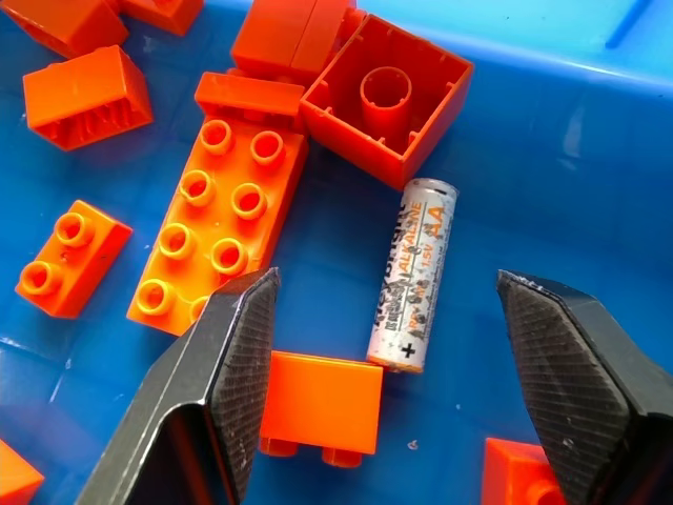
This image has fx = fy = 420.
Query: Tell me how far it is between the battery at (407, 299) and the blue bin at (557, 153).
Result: Close to 6.4 centimetres.
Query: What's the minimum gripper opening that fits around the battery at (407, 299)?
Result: Around 1.4 centimetres, I'd say.
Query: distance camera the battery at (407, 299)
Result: 10.3 centimetres or so.
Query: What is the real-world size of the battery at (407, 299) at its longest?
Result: It's 4.9 centimetres long.
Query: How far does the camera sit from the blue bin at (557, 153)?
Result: 11.9 centimetres from the camera.
